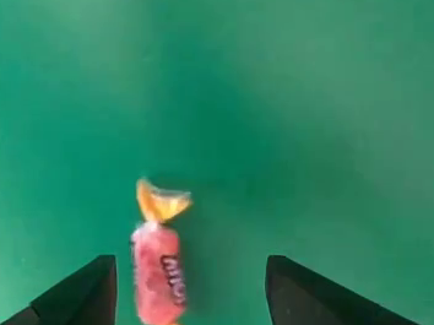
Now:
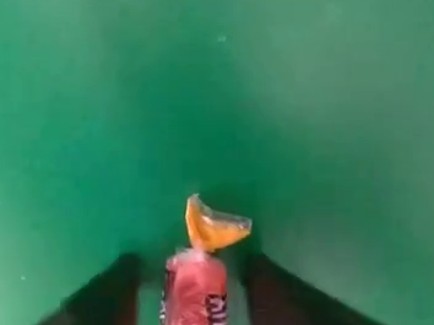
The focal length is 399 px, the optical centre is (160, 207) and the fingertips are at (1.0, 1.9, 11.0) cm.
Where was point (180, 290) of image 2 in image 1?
[141, 255]
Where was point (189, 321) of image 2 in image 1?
[151, 281]
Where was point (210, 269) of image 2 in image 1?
[162, 236]
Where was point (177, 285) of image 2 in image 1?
[138, 252]
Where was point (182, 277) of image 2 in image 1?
[141, 245]
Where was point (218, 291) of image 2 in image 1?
[170, 252]
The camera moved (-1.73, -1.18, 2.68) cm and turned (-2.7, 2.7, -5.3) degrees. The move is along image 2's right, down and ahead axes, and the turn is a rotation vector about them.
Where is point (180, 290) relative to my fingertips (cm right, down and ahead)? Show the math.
Match in image 1: (141, 255)
Lens distortion: small
Corrected for the turn = (141, 255) rotated by (2.7, -2.7, 5.3) degrees = (119, 233)
Shift in x = 119 - 180 = -61 px
Pixels from centre = 119 - 160 = -41 px
Depth = (focal length * move right - pixels from centre * move ahead) / shift = (399 * (-1.73) - (-41) * 2.68) / (-61) = (-690.27 - (-109.88)) / (-61) = -580.39 / (-61) = 9.5 cm
Right of the camera = (x - centre x) * depth / focal length = (180 - 160) * 9.5 / 399 = 0.5 cm
Down from the camera = (y - centre y) * depth / focal length = (290 - 207) * 9.5 / 399 = 2.0 cm
From the fingertips = (right, down, depth) - fingertips = (0.5, 2.0, 9.5) - (1.0, 1.9, 11.0) = (-0.5, 0.1, -1.5) cm
Is that point where the fingertips would close? yes
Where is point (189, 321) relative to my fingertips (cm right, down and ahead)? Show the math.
Match in image 1: (151, 281)
Lens distortion: small
Corrected for the turn = (151, 281) rotated by (2.7, -2.7, 5.3) degrees = (126, 260)
Shift in x = 126 - 189 = -63 px
Pixels from centre = 126 - 160 = -34 px
Depth = (focal length * move right - pixels from centre * move ahead) / shift = (399 * (-1.73) - (-34) * 2.68) / (-63) = (-690.27 - (-91.12)) / (-63) = -599.15 / (-63) = 9.5 cm
Right of the camera = (x - centre x) * depth / focal length = (189 - 160) * 9.5 / 399 = 0.7 cm
Down from the camera = (y - centre y) * depth / focal length = (321 - 207) * 9.5 / 399 = 2.7 cm
From the fingertips = (right, down, depth) - fingertips = (0.7, 2.7, 9.5) - (1.0, 1.9, 11.0) = (-0.3, 0.8, -1.5) cm
Is that point where the fingertips would close? yes
